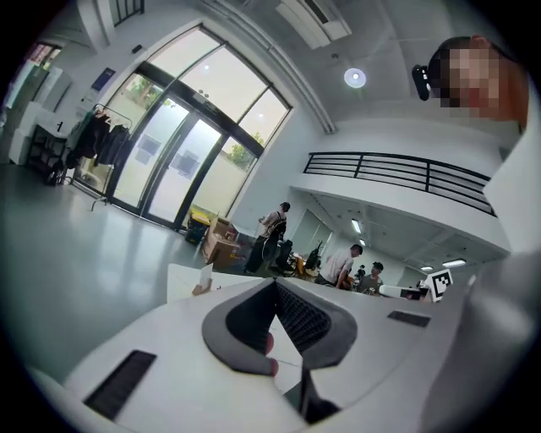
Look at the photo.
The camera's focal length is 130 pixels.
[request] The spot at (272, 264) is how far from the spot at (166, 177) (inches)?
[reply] 143.7 inches
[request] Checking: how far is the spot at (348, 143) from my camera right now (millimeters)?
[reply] 2957 millimeters
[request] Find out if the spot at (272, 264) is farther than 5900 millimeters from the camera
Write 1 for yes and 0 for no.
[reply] 0
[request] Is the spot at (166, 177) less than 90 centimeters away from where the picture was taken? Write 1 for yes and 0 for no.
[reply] 0
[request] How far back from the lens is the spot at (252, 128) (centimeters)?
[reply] 276.7 centimeters
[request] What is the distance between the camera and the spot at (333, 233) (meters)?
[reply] 5.788 meters
